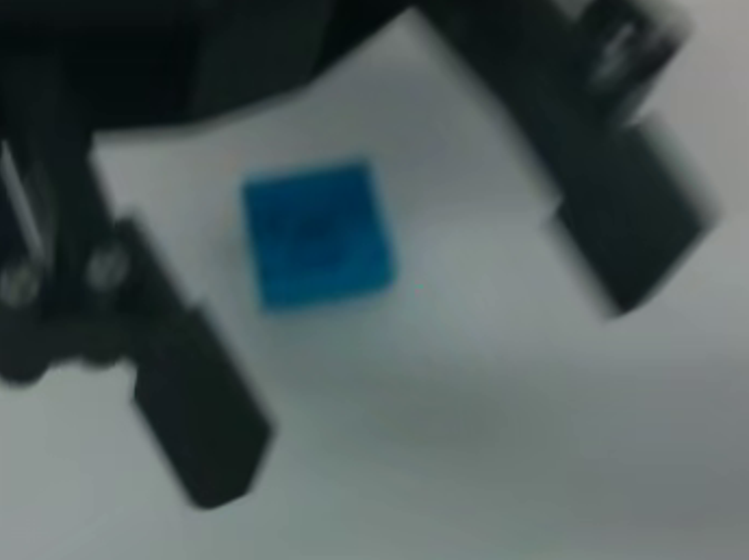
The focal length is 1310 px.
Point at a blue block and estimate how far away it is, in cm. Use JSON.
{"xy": [320, 242], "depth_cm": 29.5}
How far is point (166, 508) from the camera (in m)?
0.280
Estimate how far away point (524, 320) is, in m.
0.298
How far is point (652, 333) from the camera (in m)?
0.295
